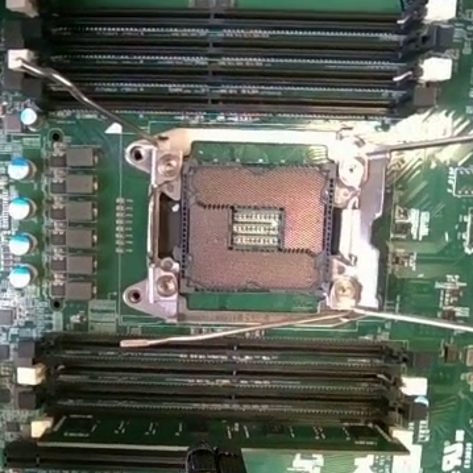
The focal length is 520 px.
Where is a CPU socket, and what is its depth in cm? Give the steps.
Position in the image: (235, 227)
Edges: (148, 224), (371, 226)
Span in pixels = sqrt((371 - 148)^2 + (226 - 224)^2) = 223 px
True span: about 8.4 cm
Depth = focal length * true span / span in pixels = 520 * 8.4 / 223 = 19.6 cm
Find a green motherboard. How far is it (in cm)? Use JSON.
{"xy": [448, 228], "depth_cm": 20.2}
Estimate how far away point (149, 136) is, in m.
0.19
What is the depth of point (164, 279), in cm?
20.2
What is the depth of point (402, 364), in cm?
20.2
